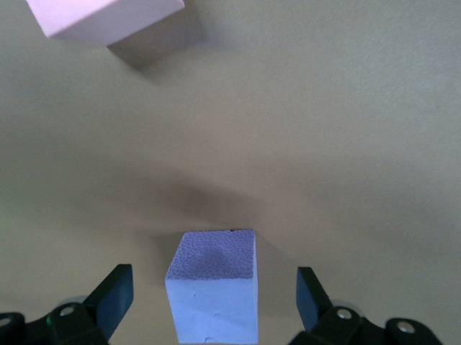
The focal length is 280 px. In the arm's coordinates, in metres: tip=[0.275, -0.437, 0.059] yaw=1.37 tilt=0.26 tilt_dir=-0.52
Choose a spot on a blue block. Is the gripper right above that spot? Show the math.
Blue block: at (212, 276)
Spot straight below the gripper: (216, 272)
Gap right in the picture ~ -0.002 m
Gap up in the picture ~ 0.000 m
Picture right, in the arm's axes = (cos(yaw), sin(yaw)) = (cos(1.37), sin(1.37)) = (0.199, 0.980)
Picture up, in the arm's axes = (-sin(yaw), cos(yaw)) = (-0.980, 0.199)
Move = gap right * picture right + gap up * picture up = -0.002 * (0.199, 0.980) + 0.000 * (-0.980, 0.199) = (0.000, -0.002) m
Target = tip + move = (0.275, -0.437) + (0.000, -0.002) = (0.275, -0.439) m
Distance to move = sqrt(0.000**2 + (-0.002)**2) = 0.002 m
Lined up (within 0.02 m)? 0.002 < 0.02, so yes
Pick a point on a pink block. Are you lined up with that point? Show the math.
Pink block: at (94, 21)
Spot straight below the gripper: (216, 272)
Gap right in the picture ~ -0.058 m
Gap up in the picture ~ 0.140 m
Picture right, in the arm's axes = (cos(yaw), sin(yaw)) = (cos(1.37), sin(1.37)) = (0.199, 0.980)
Picture up, in the arm's axes = (-sin(yaw), cos(yaw)) = (-0.980, 0.199)
Move = gap right * picture right + gap up * picture up = -0.058 * (0.199, 0.980) + 0.140 * (-0.980, 0.199) = (-0.149, -0.029) m
Target = tip + move = (0.275, -0.437) + (-0.149, -0.029) = (0.126, -0.466) m
Distance to move = sqrt((-0.149)**2 + (-0.029)**2) = 0.152 m
Lined up (within 0.02 m)? 0.152 >= 0.02, so no
